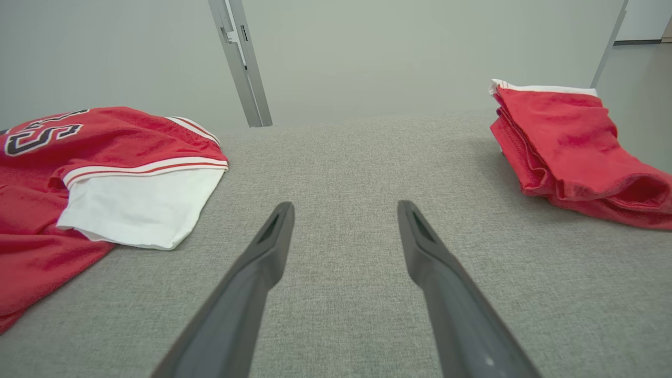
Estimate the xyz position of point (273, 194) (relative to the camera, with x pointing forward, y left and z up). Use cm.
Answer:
(27.1, 6.4, -0.7)

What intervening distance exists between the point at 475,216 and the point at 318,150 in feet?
0.647

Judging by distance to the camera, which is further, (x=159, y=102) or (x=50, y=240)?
(x=159, y=102)

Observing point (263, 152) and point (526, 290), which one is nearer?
point (526, 290)

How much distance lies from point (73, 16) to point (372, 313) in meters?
0.964

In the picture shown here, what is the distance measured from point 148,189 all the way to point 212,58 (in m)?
0.559

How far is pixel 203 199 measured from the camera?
269 mm

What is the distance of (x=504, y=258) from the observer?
19.0cm

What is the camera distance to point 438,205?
238 millimetres

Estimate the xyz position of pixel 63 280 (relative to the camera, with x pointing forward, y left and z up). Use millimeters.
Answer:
(200, 221, -76)

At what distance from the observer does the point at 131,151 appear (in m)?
0.288

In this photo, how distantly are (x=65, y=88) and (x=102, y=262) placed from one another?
0.832 m

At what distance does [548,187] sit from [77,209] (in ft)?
1.330

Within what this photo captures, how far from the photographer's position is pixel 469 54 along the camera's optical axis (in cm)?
68.5

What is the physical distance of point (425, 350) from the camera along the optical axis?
15.0cm

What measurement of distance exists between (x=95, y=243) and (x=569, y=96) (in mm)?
481

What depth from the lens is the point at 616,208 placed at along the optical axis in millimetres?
199

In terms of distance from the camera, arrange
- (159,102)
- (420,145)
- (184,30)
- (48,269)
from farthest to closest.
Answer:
(159,102) → (184,30) → (420,145) → (48,269)

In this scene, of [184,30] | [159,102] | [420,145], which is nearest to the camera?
[420,145]

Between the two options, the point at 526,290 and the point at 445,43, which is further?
the point at 445,43

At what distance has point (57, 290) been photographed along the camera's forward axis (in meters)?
0.202

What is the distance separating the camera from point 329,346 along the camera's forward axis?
0.156 metres

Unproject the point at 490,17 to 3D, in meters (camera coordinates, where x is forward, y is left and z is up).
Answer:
(0.634, -0.395, 0.431)
